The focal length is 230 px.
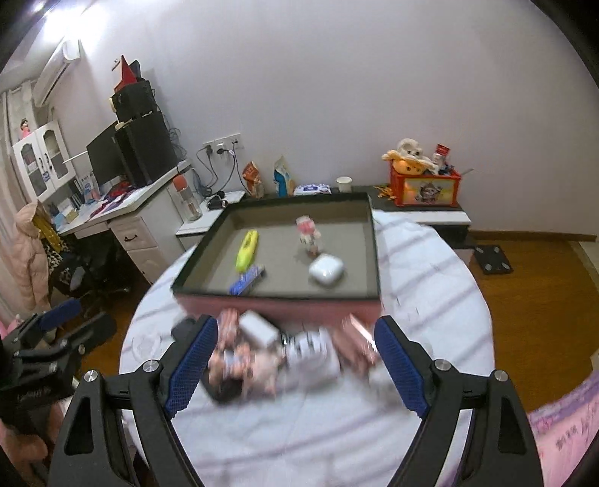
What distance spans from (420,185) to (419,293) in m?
0.816

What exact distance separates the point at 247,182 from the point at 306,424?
1.157 meters

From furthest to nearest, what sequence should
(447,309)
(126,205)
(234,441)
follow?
(126,205) → (447,309) → (234,441)

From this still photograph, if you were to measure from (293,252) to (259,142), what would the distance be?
97.2cm

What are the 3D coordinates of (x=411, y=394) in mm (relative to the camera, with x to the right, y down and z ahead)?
(41, 53, 64)

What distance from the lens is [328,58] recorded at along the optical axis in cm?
83.0

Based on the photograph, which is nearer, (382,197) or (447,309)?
(447,309)

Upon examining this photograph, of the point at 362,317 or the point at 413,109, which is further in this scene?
the point at 413,109

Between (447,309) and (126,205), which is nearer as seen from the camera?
(447,309)

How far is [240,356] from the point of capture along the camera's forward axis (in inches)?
8.85

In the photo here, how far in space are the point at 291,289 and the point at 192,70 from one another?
129.4 centimetres

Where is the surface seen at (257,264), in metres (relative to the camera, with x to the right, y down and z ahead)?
(-0.069, 0.034, 0.378)

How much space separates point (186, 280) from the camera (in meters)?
0.322

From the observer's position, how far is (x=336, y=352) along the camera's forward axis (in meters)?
0.231

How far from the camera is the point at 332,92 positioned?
0.940 metres

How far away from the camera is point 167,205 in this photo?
107.3 centimetres

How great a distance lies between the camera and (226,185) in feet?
4.389

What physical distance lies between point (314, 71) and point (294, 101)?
190 mm

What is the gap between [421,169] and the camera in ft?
2.845

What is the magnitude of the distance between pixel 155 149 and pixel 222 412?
1.262 meters

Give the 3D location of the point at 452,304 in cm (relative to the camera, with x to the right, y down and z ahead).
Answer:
(20.0, 7.6, 24.8)

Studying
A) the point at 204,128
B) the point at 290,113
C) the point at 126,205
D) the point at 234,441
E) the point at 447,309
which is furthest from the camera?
the point at 204,128

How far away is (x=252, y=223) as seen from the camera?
47.1cm
